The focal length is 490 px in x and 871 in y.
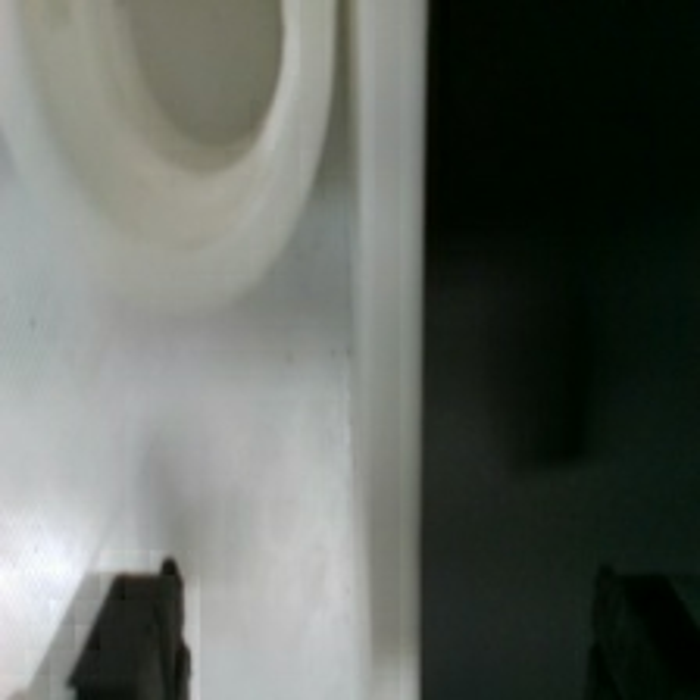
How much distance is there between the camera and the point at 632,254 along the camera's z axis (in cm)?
9.0

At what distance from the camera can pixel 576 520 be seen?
0.10 metres

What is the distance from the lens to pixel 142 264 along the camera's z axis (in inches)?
3.03

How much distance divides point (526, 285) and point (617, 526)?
1.52 inches

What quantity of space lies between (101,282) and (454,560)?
0.07m

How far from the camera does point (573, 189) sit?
0.284 feet

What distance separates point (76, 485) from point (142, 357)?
0.02 metres

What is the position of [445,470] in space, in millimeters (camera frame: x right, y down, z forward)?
(18, 14, 97)

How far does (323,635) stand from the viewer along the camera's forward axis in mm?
102

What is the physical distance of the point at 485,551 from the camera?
0.336 feet

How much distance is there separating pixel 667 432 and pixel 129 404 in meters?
0.10

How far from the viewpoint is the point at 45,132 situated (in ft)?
0.24

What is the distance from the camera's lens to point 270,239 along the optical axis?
8.0cm

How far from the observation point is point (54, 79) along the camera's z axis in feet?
0.23

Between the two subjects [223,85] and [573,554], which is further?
[573,554]

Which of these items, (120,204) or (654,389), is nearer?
(120,204)

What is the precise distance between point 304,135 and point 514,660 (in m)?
0.08

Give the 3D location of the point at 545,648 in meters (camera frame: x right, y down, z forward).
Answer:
(0.042, 0.038, 0.109)

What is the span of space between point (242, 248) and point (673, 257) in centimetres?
7.7

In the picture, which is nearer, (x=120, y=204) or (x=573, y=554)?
(x=120, y=204)

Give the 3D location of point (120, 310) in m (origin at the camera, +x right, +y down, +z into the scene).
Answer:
(-0.040, -0.003, 0.084)
